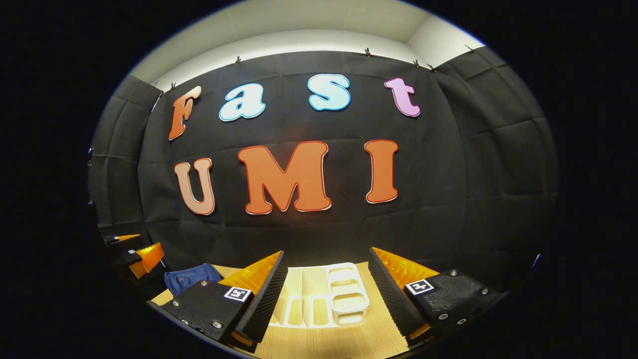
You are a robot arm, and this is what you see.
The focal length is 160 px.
Measured point to point, the surface at [375, 100] and the surface at [444, 210] are 83 centimeters apart.
The surface at [375, 100] lies at roughly 74 centimeters from the camera.
The depth of the surface at [361, 127] is 74 centimeters.
The surface at [231, 222] lies at a distance from the surface at [326, 210] of about 49 centimeters.
From the lens, the surface at [231, 222] is about 73 centimeters away.
Along the camera's viewing axis, the surface at [444, 210] is 76 centimeters out.
